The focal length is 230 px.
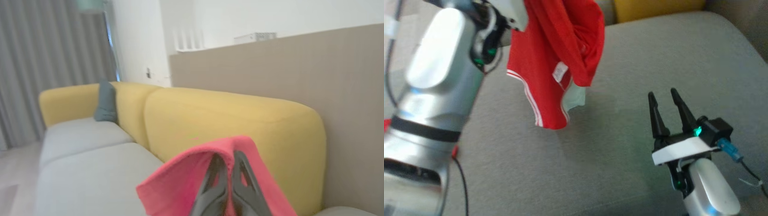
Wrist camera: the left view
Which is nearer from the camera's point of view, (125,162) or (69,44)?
(125,162)

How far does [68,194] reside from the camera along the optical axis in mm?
920

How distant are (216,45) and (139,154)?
95.6 cm

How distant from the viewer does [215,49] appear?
4.198 feet

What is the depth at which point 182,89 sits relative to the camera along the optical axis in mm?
1300

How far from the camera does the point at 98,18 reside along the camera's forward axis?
138.33 inches

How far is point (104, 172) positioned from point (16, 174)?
5.321 feet

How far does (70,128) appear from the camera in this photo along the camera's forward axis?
2124 mm

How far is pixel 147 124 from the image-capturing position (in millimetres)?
1519

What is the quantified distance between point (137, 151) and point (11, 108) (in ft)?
8.54

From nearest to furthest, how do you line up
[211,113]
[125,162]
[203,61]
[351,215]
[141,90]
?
[351,215] < [211,113] < [125,162] < [203,61] < [141,90]

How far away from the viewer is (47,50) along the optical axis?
3268 millimetres

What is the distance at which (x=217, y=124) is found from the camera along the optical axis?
77.5 centimetres

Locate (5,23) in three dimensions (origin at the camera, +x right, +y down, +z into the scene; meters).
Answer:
(-2.197, -0.984, 3.058)

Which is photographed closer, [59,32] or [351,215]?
[351,215]

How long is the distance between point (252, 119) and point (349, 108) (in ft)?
1.04

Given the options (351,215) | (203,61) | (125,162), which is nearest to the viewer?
(351,215)

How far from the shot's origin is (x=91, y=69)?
3.51 metres

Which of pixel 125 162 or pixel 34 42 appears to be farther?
pixel 34 42

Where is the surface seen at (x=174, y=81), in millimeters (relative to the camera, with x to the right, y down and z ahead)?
(-130, -202, 1858)

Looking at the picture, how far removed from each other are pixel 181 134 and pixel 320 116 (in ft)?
1.92

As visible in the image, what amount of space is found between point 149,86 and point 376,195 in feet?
5.30

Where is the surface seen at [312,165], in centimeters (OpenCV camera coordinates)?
(37.5, 17.9, 64.6)
